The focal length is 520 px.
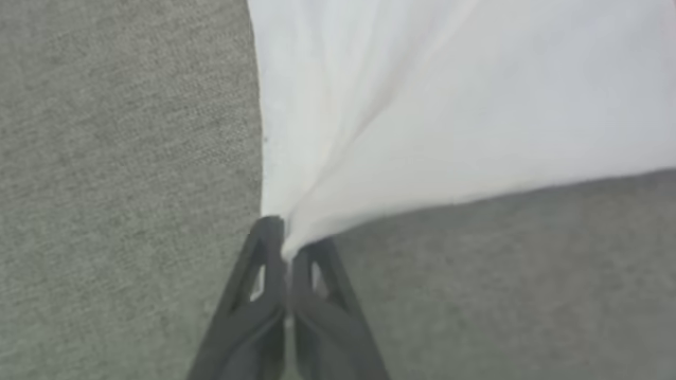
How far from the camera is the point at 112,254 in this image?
129mm

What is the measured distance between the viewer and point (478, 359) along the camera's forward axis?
0.400 feet

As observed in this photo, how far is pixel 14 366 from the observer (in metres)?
0.124

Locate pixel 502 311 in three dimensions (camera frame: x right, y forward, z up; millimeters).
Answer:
(39, 124, -29)

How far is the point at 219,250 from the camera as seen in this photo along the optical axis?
12.9cm

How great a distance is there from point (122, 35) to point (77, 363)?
9.1 cm

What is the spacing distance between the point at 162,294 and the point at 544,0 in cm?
12.6

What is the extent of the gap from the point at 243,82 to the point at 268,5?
2.4cm

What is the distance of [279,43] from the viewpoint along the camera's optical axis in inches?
5.60

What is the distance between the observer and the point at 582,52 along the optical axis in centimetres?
13.7

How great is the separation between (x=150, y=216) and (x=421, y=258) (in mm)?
69

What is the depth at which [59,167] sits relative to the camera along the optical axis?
136 millimetres

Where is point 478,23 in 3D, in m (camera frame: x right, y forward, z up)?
(0.037, 0.140, 0.045)

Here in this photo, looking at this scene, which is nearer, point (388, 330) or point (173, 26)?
point (388, 330)

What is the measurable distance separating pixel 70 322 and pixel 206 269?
0.037 metres

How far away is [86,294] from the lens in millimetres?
127

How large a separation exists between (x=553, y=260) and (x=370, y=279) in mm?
44

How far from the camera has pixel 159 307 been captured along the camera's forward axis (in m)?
0.126

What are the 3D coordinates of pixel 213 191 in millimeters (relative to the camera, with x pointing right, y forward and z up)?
(-32, 132, 0)
